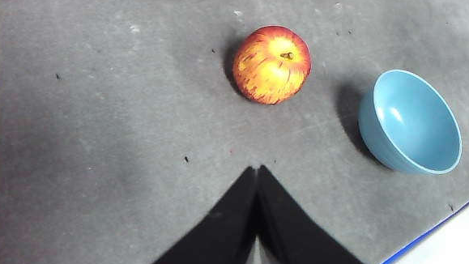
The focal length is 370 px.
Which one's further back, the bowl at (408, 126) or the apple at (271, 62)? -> The bowl is further.
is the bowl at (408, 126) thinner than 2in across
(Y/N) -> N
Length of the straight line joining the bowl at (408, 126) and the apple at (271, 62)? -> It's about 8.8in.
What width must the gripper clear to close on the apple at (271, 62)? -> About 2.7in across.
